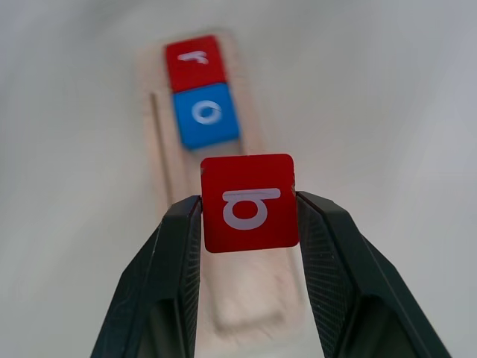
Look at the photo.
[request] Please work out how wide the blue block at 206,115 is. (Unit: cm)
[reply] 3.5 cm
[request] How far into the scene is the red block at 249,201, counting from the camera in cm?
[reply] 10.0 cm
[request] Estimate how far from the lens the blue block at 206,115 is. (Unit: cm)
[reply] 17.4 cm
